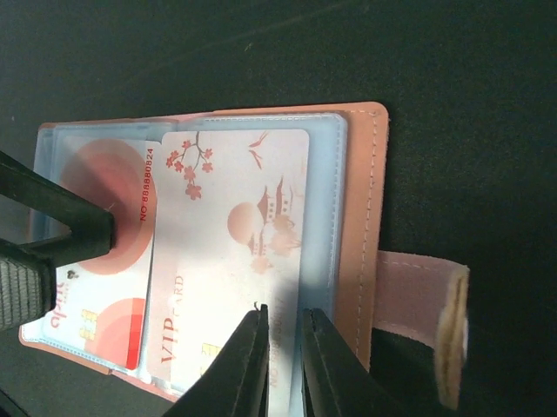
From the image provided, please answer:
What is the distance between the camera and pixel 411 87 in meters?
0.095

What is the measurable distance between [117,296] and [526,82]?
5.71 inches

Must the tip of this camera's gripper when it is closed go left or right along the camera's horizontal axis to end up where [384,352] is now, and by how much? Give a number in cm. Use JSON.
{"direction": "right", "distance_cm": 2.7}

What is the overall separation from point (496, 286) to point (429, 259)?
0.016 m

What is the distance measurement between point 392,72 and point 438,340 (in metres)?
0.075

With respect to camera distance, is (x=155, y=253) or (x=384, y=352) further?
(x=155, y=253)

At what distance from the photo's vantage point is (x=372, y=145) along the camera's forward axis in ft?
0.311

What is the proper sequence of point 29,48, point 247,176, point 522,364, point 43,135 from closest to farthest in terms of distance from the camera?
point 522,364 < point 247,176 < point 43,135 < point 29,48

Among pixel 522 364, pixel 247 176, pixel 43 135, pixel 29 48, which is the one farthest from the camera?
pixel 29 48

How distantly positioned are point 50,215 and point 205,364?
2.97 inches

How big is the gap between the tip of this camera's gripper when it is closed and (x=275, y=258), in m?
0.020

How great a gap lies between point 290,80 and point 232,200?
4.4 cm

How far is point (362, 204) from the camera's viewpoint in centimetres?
9.5

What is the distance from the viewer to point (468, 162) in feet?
0.287

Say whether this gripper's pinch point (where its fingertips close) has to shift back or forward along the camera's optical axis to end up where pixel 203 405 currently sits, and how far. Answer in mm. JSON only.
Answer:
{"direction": "back", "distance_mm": 44}

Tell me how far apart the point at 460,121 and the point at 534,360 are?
0.200 feet

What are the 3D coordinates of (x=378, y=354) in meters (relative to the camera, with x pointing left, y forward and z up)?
(-0.029, 0.094, -0.040)

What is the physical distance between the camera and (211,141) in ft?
0.370

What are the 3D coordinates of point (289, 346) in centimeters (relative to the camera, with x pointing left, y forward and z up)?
(-0.4, 9.9, -4.0)

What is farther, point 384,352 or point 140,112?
point 140,112

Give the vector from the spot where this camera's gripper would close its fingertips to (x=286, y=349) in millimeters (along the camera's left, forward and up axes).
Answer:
(-1, 4, -8)

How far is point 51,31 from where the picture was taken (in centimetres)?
17.2

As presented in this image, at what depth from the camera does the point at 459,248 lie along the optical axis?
8.8 cm

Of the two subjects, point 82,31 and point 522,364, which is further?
point 82,31

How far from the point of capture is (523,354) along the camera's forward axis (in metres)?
0.080

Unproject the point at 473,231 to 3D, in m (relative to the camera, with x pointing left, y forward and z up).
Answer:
(-0.051, 0.086, -0.006)

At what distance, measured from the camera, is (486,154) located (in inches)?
3.38
